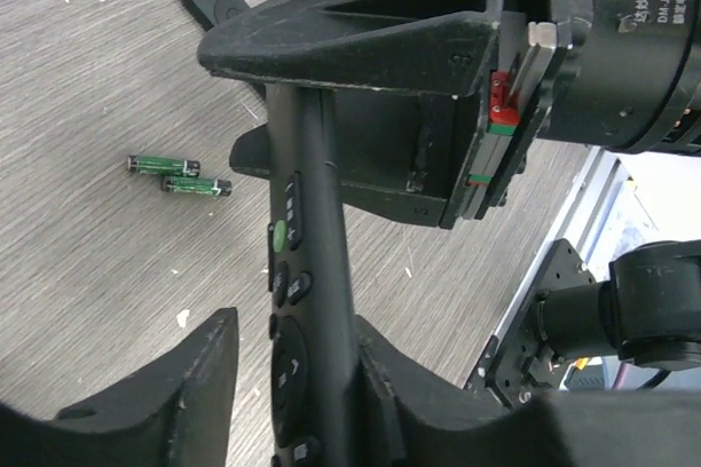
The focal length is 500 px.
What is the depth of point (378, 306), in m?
0.362
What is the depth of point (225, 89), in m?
0.338
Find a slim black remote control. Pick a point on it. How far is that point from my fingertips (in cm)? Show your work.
Where the fingertips would meet: at (286, 323), depth ≈ 14.9 cm
Slim black remote control: at (319, 416), depth ≈ 10.1 cm
Ahead = object depth − fingertip depth = 10.1 − 14.9 = -4.8 cm
Right of the fingertips ≈ 0.8 cm
Down from the fingertips ≈ 1.3 cm
Distance = √(ahead² + right² + down²) = √((-4.8)² + 0.8² + 1.3²) = 5.0 cm
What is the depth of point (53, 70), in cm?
27.9
